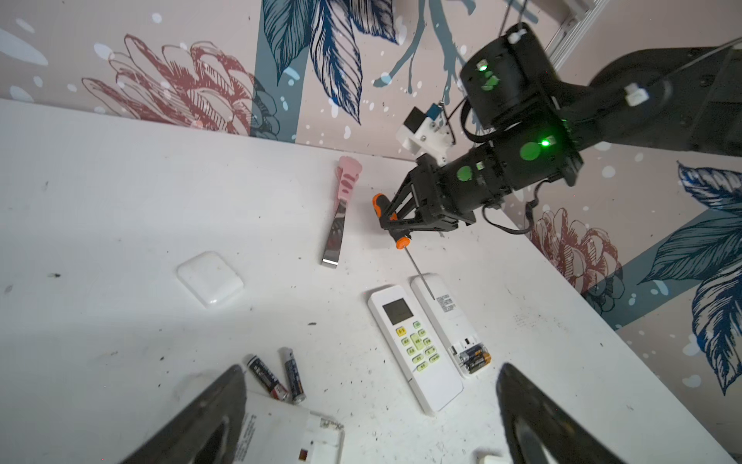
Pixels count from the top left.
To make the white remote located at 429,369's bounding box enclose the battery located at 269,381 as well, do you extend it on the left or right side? left
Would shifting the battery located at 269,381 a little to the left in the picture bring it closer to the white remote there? no
